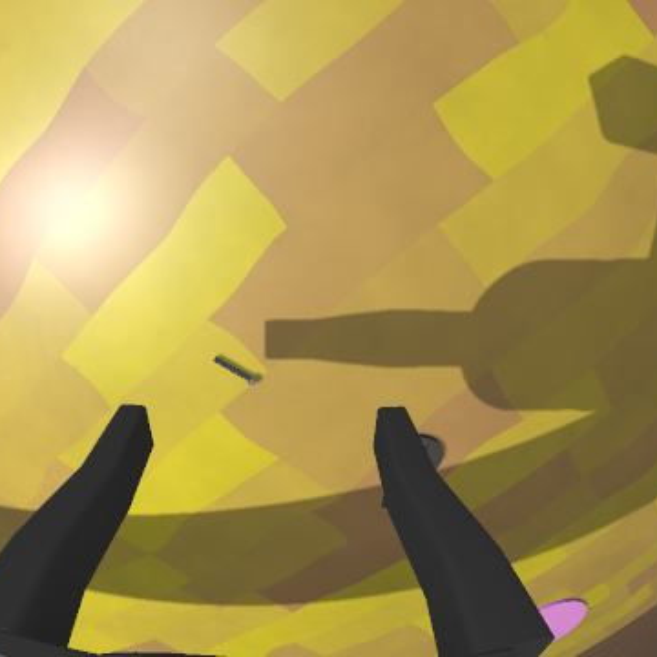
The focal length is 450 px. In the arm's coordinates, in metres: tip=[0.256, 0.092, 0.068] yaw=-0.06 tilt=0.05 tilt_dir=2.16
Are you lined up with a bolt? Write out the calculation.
Bolt: pixel (236, 371)
Where the gripper would land: (273, 346)
Gap right in the image ≈ -0.016 m
Gap up in the image ≈ -0.011 m
Image right, in the arm's axes = (cos(yaw), sin(yaw)) = (cos(-0.06), sin(-0.06)) = (0.998, -0.060)
Image up, in the arm's axes = (-sin(yaw), cos(yaw)) = (0.060, 0.998)
Move = gap right × image right + gap up × image up = -0.016 × (0.998, -0.060) + (-0.011) × (0.060, 0.998) = (-0.017, -0.010) m
Goal = tip + move = (0.256, 0.092) + (-0.017, -0.010) = (0.239, 0.082) m
Length of the move = √((-0.017)² + (-0.010)²) = 0.01972 m
Lined up (within 0.02 m)? 0.01972 < 0.02, so yes
